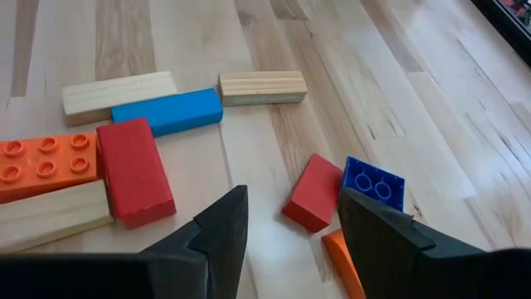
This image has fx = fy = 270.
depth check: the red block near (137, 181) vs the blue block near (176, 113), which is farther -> blue block
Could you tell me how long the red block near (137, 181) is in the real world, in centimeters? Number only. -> 6.4
